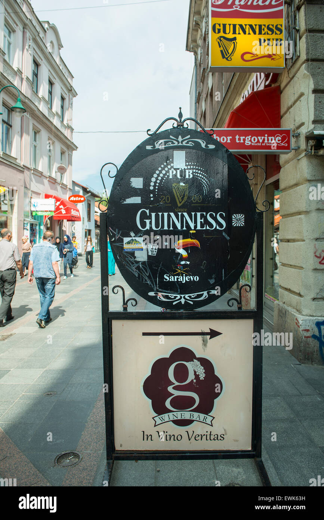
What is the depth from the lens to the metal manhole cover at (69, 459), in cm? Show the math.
Edges: (54, 461), (81, 456)
Actual span across the line of sight ≈ 22.1 cm
Apparent span = sqrt((81 - 54)^2 + (461 - 456)^2) = 27 px
Focal length ≈ 340 px
Distance from the camera = focal length * actual span / apparent span = 340 * 22.1 / 27 = 278.3 cm
